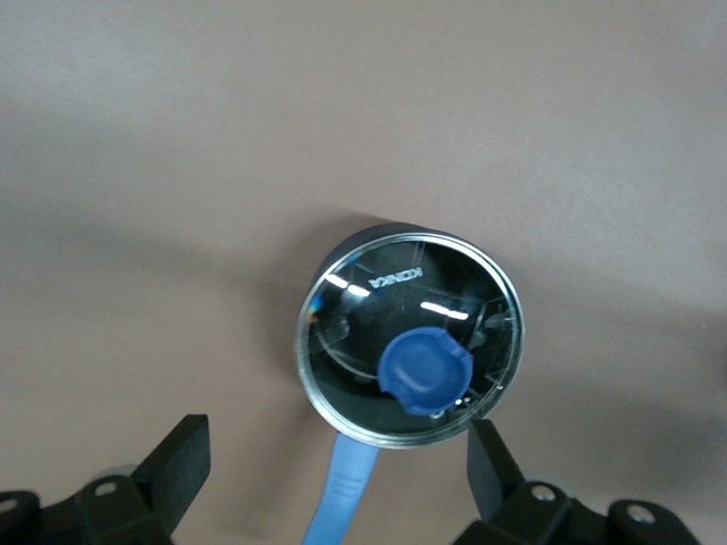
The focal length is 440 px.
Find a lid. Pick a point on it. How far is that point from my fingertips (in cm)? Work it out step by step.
Where the fingertips would meet: at (339, 443), depth ≈ 16.4 cm
Lid: at (420, 369), depth ≈ 28.9 cm
Forward = object depth − fingertip depth = 28.9 − 16.4 = 12.5 cm
Right of the fingertips ≈ 4.6 cm
Down from the fingertips ≈ -0.2 cm
Straight-line distance = √(forward² + right² + down²) = √(12.5² + 4.6² + (-0.2)²) = 13.3 cm
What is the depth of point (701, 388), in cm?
46.4
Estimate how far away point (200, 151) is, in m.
0.361
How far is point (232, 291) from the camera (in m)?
0.390
